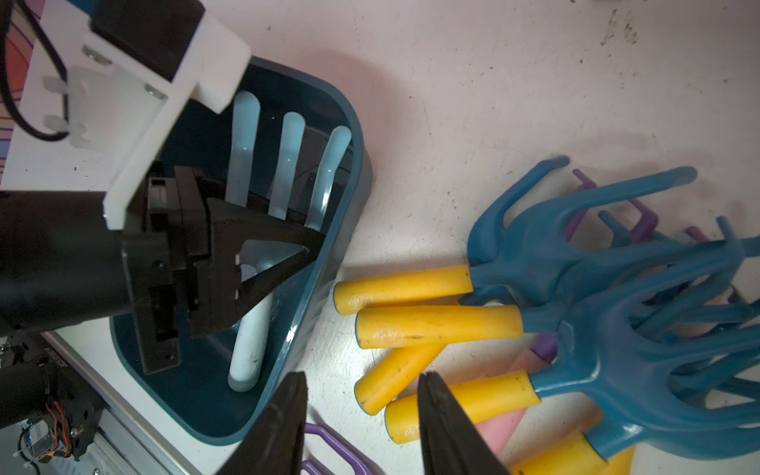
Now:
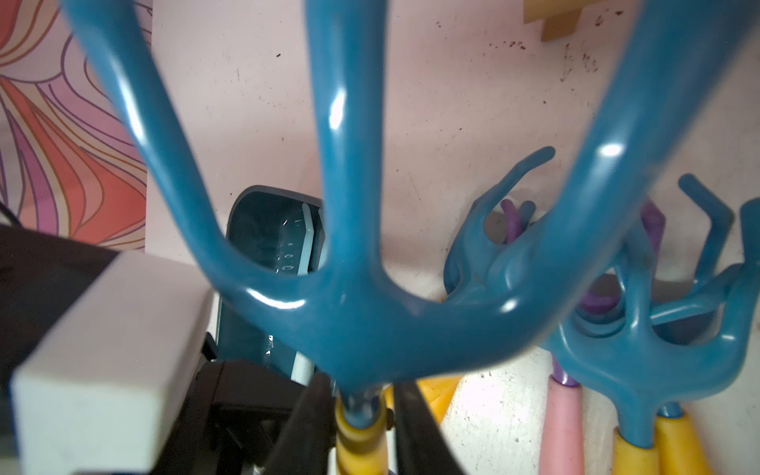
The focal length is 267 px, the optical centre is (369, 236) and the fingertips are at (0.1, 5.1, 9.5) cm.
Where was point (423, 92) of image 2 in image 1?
[459, 18]
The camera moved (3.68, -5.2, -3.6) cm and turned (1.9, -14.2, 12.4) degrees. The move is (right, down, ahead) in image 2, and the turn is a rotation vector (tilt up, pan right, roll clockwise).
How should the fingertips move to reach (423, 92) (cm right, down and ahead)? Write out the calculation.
In image 1: (459, 18)
Lens distortion: small
Without the rotation = (459, 18) rotated by (-1.9, 14.2, -12.4) degrees = (482, -10)
Disparity in y = -10 - 92 = -102 px
Pixels from centre = -10 - 236 = -246 px
Depth = (focal length · move down - pixels from centre · move ahead) / disparity = (267 · (-5.2) - (-246) · (-3.6)) / (-102) = (-1388.4 - 885.6) / (-102) = -2274 / (-102) = 22.3 cm
Right of the camera ≈ 4.6 cm
Down from the camera ≈ -11.2 cm
From the fingertips = (right, down, depth) - fingertips = (4.6, -11.2, 22.3) - (0.1, 5.1, 9.5) = (4.5, -16.3, 12.8) cm
Between the fingers? no
